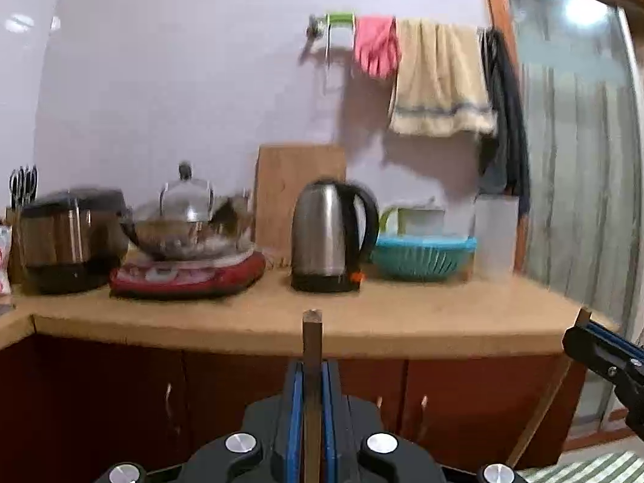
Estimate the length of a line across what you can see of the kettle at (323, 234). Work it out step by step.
Actual size ~ 17.5 cm
Endpoints: (292, 233), (376, 238)
Size in the image = sqrt((376 - 292)**2 + (238 - 233)**2) = 84 px
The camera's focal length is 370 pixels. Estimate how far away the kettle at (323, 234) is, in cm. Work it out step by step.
Distance = focal length * actual size / size in the image = 370 * 17.5 / 84 = 77.1 cm
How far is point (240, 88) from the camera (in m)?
1.021
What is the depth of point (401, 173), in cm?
103.9
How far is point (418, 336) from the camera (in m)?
0.530
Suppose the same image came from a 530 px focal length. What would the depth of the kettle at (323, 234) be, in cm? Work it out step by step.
Distance = focal length * actual size / size in the image = 530 * 17.5 / 84 = 110.4 cm
